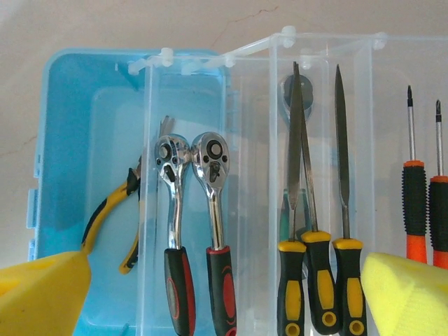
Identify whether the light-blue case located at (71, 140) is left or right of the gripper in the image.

left

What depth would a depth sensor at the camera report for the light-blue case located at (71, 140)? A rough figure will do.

26 cm

